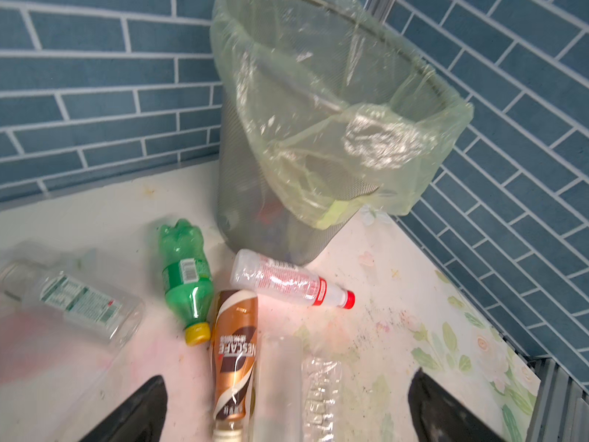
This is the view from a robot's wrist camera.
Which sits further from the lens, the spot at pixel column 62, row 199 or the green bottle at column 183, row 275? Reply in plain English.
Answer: Of the two, the green bottle at column 183, row 275 and the spot at pixel column 62, row 199, the farther is the spot at pixel column 62, row 199.
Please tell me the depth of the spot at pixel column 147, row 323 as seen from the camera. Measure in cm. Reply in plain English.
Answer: The spot at pixel column 147, row 323 has a depth from the camera of 31.5 cm.
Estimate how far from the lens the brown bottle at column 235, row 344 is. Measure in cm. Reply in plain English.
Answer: Looking through the camera, the brown bottle at column 235, row 344 is about 28.2 cm away.
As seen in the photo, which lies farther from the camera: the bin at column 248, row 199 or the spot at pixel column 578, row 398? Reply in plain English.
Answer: Comparing the spot at pixel column 578, row 398 and the bin at column 248, row 199, the more distant object is the spot at pixel column 578, row 398.
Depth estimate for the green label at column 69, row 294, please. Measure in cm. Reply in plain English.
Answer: Relative to the camera, the green label at column 69, row 294 sits at a depth of 25.5 cm.
